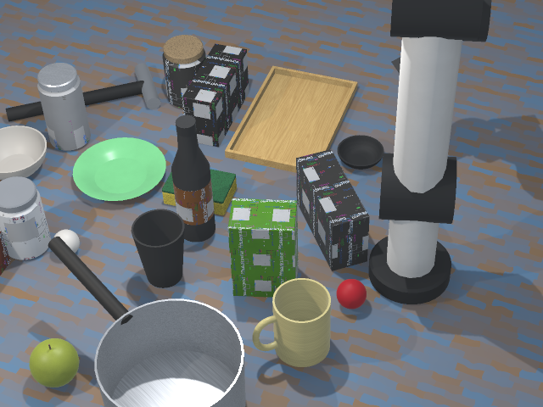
<question>Of the tray at pixel 291,118 and the surface at 253,229, which sits deeper in the scene?</question>
<answer>The tray at pixel 291,118</answer>
<question>How far back is the surface at 340,29 relative to the mug at pixel 295,335, as seen by the camera in feet? No need to be exact. Say it as you would aloud.</question>
<answer>Two feet</answer>
<question>The bowl at pixel 360,152 — depth in feet? No need to be exact. Say it as you would aloud.</question>
<answer>Six feet</answer>
<question>Is the surface at 192,136 less than 10 feet out from the lens?</question>
<answer>Yes</answer>
<question>I need to know if the surface at 160,398 is closer than 3 feet to the camera.</question>
<answer>No</answer>
<question>How far is the mug at pixel 295,335 from the tray at pixel 291,118 in feet? No need to be exact. Say it as you would aloud.</question>
<answer>Two feet</answer>
